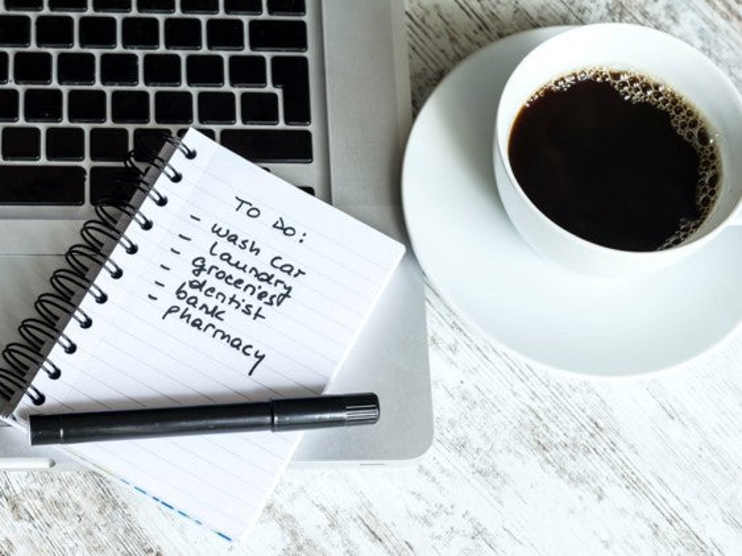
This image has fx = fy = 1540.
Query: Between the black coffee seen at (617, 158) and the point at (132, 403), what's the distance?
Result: About 22.6 centimeters, straight-line.
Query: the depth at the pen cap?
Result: Estimated at 61.5 centimeters.
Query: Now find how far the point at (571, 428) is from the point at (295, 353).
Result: The distance is about 12.8 centimeters.
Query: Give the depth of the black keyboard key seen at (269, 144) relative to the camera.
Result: The depth is 66.8 centimeters.
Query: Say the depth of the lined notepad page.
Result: Depth: 63.3 centimeters.
